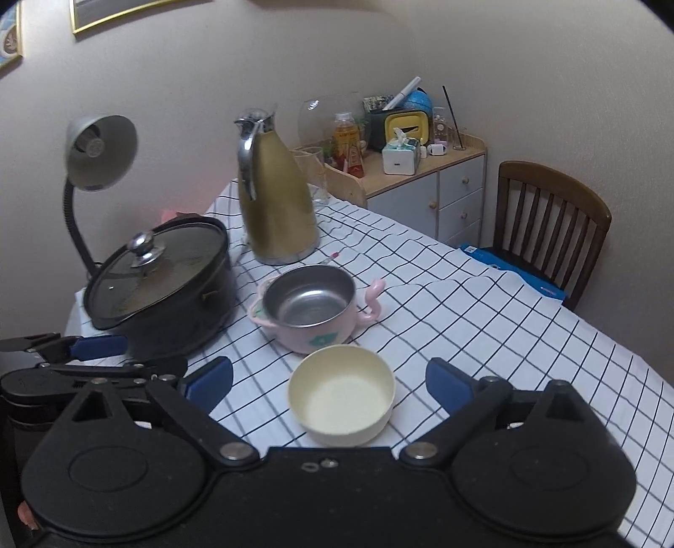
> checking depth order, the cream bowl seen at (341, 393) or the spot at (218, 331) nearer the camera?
The cream bowl seen at (341, 393) is nearer the lens.
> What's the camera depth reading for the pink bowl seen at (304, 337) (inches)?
Maybe 14.6 inches.
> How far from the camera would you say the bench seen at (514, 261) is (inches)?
Depth: 38.8 inches.
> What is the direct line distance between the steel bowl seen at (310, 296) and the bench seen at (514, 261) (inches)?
roughly 34.2 inches
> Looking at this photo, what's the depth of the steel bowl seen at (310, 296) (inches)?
17.9 inches.
